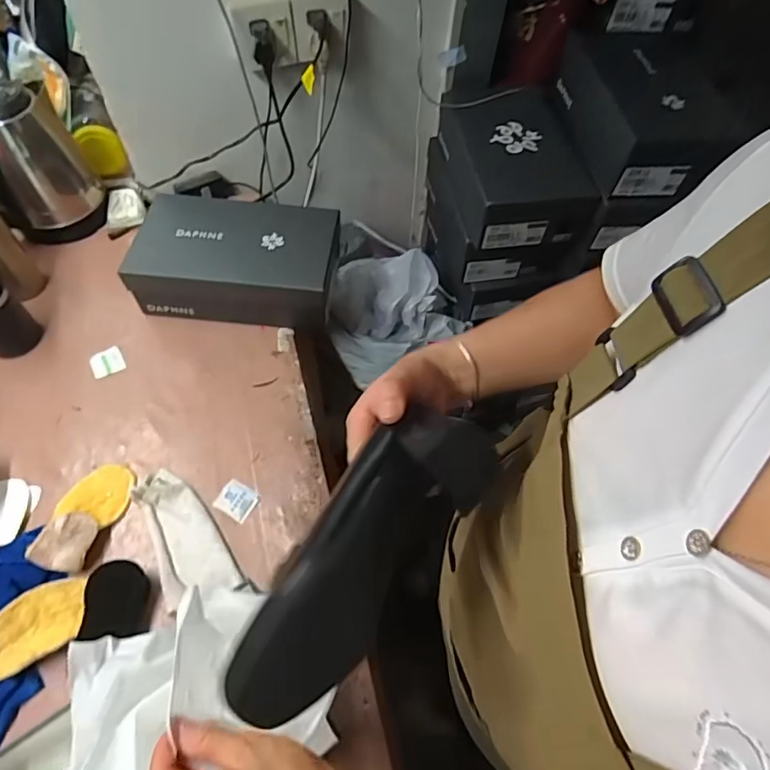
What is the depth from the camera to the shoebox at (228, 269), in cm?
82.7
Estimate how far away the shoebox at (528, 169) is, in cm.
87.8
